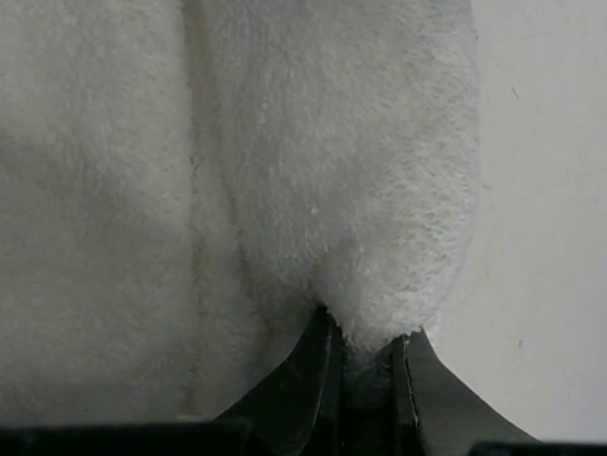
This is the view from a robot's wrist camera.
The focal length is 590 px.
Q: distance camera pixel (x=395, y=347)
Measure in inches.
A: Along the camera's viewing axis, pixel (x=395, y=347) is 4.5 inches out.
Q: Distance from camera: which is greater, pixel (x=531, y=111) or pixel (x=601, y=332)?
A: Comparing pixel (x=601, y=332) and pixel (x=531, y=111), the more distant object is pixel (x=601, y=332).
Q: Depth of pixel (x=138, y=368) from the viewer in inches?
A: From the viewpoint of this photo, pixel (x=138, y=368) is 6.1 inches away.
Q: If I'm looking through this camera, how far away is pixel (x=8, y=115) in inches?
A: From where the picture was taken, pixel (x=8, y=115) is about 5.0 inches away.
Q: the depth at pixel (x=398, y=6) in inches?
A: The depth at pixel (x=398, y=6) is 5.1 inches.
